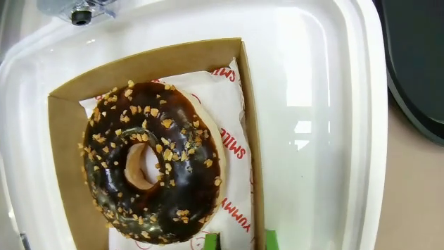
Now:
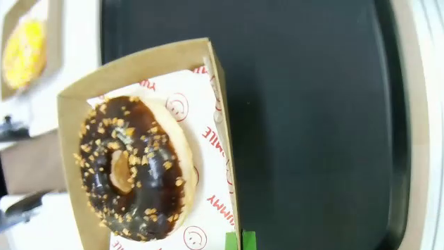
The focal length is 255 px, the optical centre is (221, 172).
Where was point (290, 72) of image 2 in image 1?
out of view
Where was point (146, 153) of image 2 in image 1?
moved
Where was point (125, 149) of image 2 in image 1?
moved
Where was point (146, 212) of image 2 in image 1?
moved
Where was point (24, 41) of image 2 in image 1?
out of view
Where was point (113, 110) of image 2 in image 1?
moved
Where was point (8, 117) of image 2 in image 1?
out of view
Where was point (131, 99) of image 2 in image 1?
moved
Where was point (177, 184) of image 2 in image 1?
moved
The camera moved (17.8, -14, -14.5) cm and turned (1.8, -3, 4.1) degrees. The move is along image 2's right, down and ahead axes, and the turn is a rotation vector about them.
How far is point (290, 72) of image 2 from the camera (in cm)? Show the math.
In image 1: out of view, so can't triangulate
Depth: about 19.1 cm
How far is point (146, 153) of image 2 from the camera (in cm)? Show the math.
In image 1: it moved, so can't triangulate
Depth: about 12.3 cm
